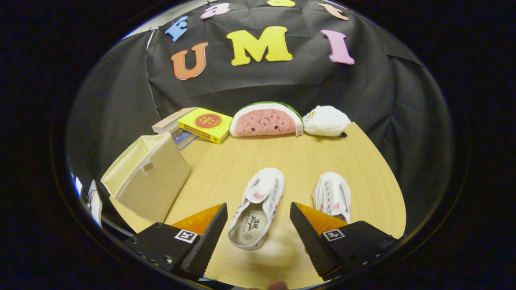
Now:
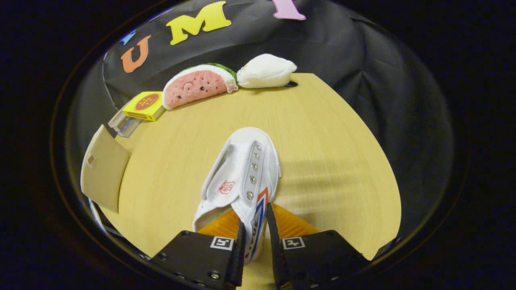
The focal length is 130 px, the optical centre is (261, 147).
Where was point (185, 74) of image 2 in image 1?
[261, 108]
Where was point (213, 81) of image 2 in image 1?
[287, 123]
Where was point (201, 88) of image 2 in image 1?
[276, 126]
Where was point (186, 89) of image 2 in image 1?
[261, 124]
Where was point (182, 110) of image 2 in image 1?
[250, 141]
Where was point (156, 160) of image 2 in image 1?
[236, 186]
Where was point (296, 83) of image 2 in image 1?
[346, 134]
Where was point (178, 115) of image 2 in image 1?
[247, 145]
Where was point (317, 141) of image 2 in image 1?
[364, 182]
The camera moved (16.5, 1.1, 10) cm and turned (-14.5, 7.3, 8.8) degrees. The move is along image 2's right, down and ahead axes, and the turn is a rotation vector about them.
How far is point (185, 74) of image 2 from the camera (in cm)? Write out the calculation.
Match in image 1: (261, 108)
Lens distortion: too large to triangulate
Depth ~ 30.0 cm
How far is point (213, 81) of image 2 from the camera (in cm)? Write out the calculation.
Match in image 1: (287, 123)
Lens distortion: too large to triangulate
Depth ~ 33.8 cm
